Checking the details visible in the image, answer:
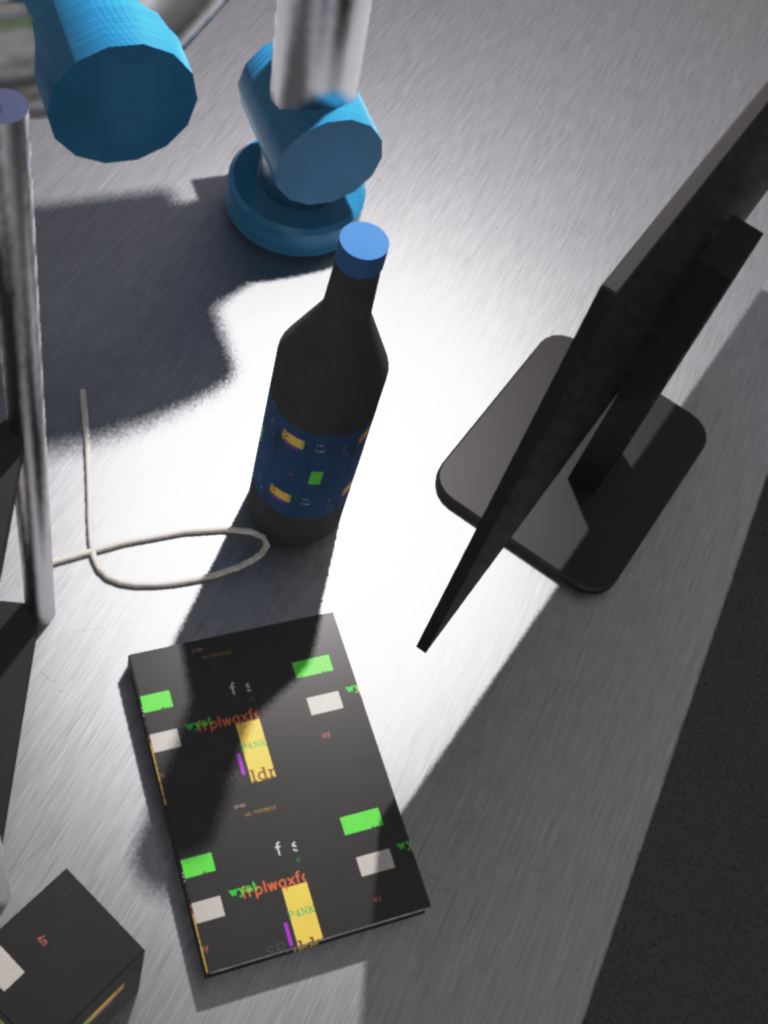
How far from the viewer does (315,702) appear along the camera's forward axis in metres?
0.90

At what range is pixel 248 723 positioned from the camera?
0.88m

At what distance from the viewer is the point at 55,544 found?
0.94 m

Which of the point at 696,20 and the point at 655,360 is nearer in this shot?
the point at 655,360

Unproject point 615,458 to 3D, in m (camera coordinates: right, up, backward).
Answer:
(0.183, 0.042, -1.004)

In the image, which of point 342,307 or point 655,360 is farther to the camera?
point 655,360

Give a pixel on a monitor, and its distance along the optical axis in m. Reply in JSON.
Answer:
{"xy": [597, 366], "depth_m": 0.658}

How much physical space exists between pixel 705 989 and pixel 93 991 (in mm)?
1142

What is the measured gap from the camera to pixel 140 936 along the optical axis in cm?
81.4

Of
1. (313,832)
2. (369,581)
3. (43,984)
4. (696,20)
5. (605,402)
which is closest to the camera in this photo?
(43,984)

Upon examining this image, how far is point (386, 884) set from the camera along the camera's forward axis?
0.84 metres

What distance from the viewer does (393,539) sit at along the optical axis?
100.3 cm

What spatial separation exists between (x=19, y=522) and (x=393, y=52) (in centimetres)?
73.7

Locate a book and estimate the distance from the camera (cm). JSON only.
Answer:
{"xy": [273, 792], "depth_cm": 86.0}

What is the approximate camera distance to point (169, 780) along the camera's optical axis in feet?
2.79

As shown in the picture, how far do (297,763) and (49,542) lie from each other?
0.739 feet

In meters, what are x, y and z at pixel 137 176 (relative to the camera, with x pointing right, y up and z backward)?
(-0.222, 0.302, -1.146)

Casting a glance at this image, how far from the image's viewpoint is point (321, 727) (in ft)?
2.92

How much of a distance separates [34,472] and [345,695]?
0.944 feet
